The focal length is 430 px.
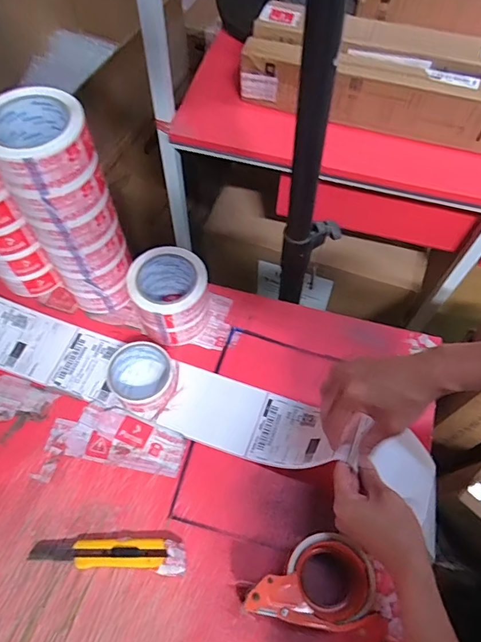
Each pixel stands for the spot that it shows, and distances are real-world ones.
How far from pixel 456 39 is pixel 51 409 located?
3.034 ft

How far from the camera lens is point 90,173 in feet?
1.63

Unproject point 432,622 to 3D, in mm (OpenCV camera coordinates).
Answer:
(165, 259, 350)

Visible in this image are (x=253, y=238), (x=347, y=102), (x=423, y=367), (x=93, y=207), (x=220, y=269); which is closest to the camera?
(x=423, y=367)

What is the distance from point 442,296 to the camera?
110.9cm

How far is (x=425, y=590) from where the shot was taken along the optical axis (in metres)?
0.36

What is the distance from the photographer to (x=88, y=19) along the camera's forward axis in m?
1.49

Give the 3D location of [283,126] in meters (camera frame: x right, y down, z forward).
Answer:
(0.083, -0.369, 0.885)

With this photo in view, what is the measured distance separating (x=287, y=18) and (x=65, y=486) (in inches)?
35.17

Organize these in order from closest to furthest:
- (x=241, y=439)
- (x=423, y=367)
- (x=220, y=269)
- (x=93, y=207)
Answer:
(x=423, y=367) → (x=93, y=207) → (x=241, y=439) → (x=220, y=269)

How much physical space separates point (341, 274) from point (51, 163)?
836 millimetres

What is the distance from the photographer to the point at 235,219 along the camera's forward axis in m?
1.19

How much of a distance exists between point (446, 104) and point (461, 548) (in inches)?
29.92

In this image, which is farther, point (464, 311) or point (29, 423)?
point (464, 311)

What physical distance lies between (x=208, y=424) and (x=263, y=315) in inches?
7.61

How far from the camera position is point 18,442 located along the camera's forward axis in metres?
0.57

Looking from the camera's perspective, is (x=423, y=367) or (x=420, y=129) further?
(x=420, y=129)

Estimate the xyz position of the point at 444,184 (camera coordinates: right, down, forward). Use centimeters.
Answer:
(37.0, -24.4, 82.7)

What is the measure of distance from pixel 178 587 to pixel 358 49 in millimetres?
915

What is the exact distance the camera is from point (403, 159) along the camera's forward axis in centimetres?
86.0

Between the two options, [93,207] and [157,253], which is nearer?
[93,207]

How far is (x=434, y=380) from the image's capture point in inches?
16.57

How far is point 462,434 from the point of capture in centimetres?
83.1
